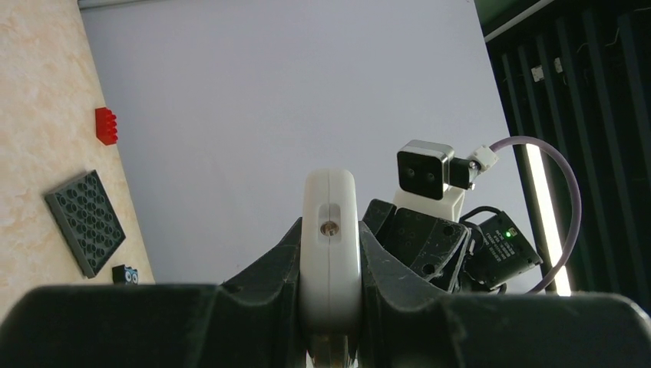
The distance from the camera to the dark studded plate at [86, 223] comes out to 18.8 inches.
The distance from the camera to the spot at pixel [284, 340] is 2.7 inches.
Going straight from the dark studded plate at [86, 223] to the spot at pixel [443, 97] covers 31.8 inches.
